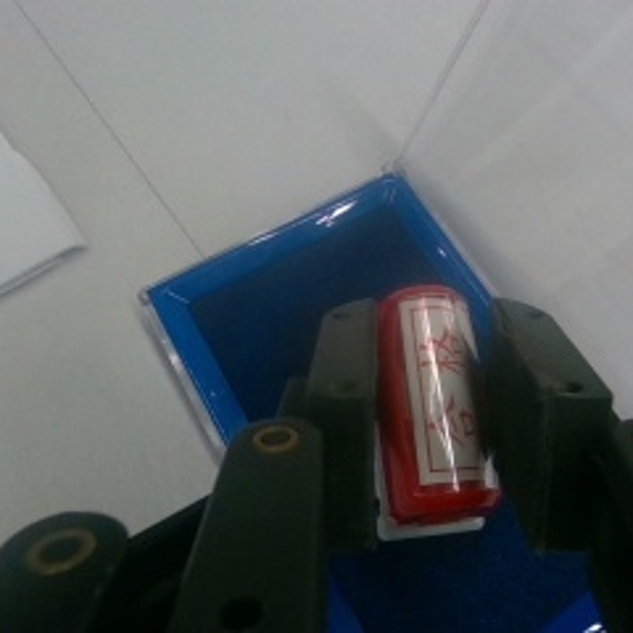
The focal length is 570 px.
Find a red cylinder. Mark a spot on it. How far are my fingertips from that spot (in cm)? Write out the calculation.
Where the fingertips would meet: at (426, 360), depth ≈ 11.2 cm
Red cylinder: at (441, 489), depth ≈ 9.2 cm
Forward = object depth - fingertip depth = 9.2 - 11.2 = -2.0 cm
Right of the fingertips ≈ 0.1 cm
Down from the fingertips ≈ 1.9 cm
Straight-line distance = √(forward² + right² + down²) = √((-2.0)² + 0.1² + 1.9²) = 2.8 cm
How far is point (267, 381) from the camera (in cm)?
14.9
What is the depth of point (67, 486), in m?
0.151
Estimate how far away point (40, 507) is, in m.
0.148
